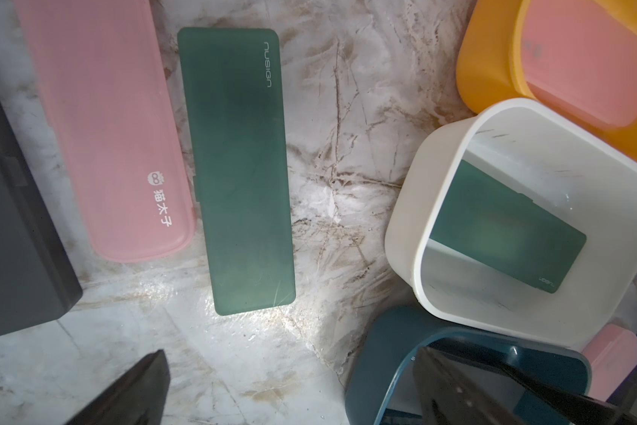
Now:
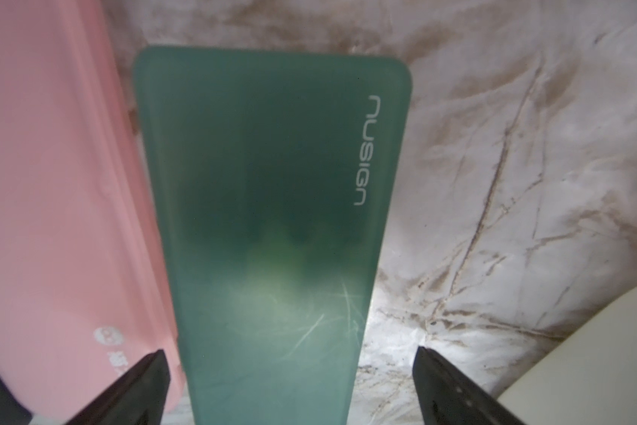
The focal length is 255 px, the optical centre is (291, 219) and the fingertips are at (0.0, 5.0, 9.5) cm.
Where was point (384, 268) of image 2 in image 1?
[297, 146]
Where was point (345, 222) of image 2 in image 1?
[265, 95]
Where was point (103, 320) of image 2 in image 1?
[153, 167]
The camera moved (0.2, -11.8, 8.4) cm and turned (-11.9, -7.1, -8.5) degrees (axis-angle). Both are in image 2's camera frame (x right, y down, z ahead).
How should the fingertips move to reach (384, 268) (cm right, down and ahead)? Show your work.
Match in image 1: (297, 146)
Lens distortion: small
With the camera's turn undone = (297, 146) rotated by (11.9, 7.1, 8.5) degrees = (347, 87)
Disparity in y = 87 − 268 = -181 px
Pixels from centre = 87 − 219 = -132 px
Depth = (focal length × move down − pixels from centre × move ahead) ÷ disparity = (255 × (-11.8) − (-132) × 8.4) ÷ (-181) = (-3009 − (-1108.8)) ÷ (-181) = -1900.2 ÷ (-181) = 10.5 cm
Right of the camera = (x − centre x) × depth ÷ focal length = (384 − 291) × 10.5 ÷ 255 = 3.8 cm
Down from the camera = (y − centre y) × depth ÷ focal length = (268 − 219) × 10.5 ÷ 255 = 2.0 cm
Offset = (right, down, depth) − fingertips = (3.8, 2.0, 10.5) − (0.0, 5.0, 9.5) = (3.8, -3.0, 1.0) cm
Between the fingers? no
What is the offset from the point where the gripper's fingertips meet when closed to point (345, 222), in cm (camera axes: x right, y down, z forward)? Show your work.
Match in image 1: (265, 95)
Lens distortion: small, but non-square pixels can throw off triangulation
Depth by eye ≈ 7.6 cm
Right of the camera = (x − centre x) × depth ÷ focal length = (345 − 291) × 7.6 ÷ 255 = 1.6 cm
Down from the camera = (y − centre y) × depth ÷ focal length = (222 − 219) × 7.6 ÷ 255 = 0.1 cm
Offset = (right, down, depth) − fingertips = (1.6, 0.1, 7.6) − (0.0, 5.0, 9.5) = (1.6, -4.9, -1.9) cm
Between the fingers? no
